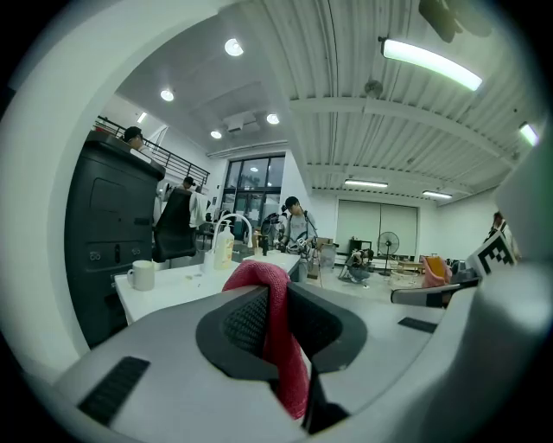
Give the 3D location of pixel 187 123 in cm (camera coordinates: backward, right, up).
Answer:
(-427.1, -385.1, 420.0)

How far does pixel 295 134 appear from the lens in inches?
79.94

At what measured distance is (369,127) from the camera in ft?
5.455

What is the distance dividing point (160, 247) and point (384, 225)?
242.54 inches

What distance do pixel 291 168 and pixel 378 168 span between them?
339.4 centimetres

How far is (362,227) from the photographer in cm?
446.7

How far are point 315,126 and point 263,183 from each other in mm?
4237

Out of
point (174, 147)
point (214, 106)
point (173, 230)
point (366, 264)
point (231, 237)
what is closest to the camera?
point (231, 237)

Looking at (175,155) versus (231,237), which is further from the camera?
(175,155)

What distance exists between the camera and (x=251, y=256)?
122.0 centimetres

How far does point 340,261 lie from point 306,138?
4213 millimetres

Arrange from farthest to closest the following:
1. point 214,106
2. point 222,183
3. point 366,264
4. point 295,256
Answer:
point 222,183 > point 214,106 > point 366,264 > point 295,256

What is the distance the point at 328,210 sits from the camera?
4839mm

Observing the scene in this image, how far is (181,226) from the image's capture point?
3.440 ft

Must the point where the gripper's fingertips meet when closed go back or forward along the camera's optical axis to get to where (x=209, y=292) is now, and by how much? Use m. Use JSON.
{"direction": "forward", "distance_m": 0.373}

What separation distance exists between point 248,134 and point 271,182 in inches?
102.33

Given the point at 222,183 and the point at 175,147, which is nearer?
the point at 175,147

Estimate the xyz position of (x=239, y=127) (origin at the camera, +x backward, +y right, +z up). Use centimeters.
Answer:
(-465.0, -151.0, 380.6)

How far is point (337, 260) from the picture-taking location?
4.458m

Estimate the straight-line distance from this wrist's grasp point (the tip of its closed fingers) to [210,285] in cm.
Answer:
60.1

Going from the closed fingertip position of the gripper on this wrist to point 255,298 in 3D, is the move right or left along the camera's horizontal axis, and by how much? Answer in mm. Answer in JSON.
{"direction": "left", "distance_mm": 22}

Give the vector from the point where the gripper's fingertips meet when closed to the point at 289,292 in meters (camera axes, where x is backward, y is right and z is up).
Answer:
(0.017, 0.003, -0.003)

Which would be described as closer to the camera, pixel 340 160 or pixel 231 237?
pixel 231 237

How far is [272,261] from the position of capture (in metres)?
1.183

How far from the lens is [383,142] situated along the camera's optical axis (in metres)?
1.872

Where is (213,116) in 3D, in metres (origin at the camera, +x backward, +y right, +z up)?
(-4.300, -2.603, 4.307)

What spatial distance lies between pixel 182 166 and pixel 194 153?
3.372 feet
